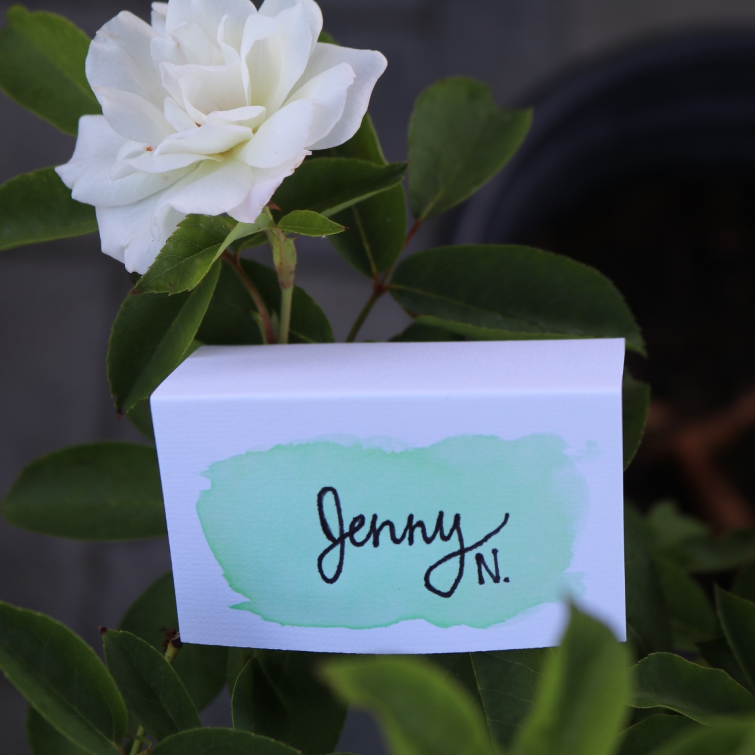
### Straight-line distance, the folded white card at (392, 494) to the green leaf at (510, 295)? (Unit: centimeters) Round it.
6 cm.

### Which object is longer along its longest side, the green leaf at (510, 295) or the folded white card at (392, 494)?
The folded white card.

